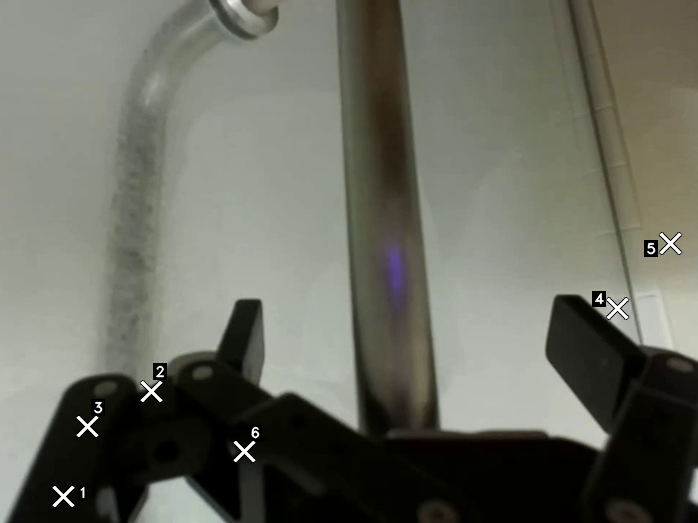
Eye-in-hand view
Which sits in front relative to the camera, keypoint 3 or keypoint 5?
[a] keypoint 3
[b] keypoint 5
a
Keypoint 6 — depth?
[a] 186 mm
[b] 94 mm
b
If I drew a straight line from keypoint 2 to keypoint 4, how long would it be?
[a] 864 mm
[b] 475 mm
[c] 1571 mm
a
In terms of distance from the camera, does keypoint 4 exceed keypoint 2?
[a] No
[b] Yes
b
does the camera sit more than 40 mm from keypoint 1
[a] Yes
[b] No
a
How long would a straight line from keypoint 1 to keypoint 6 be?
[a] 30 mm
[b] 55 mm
a
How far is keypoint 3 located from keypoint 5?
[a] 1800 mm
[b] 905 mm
b
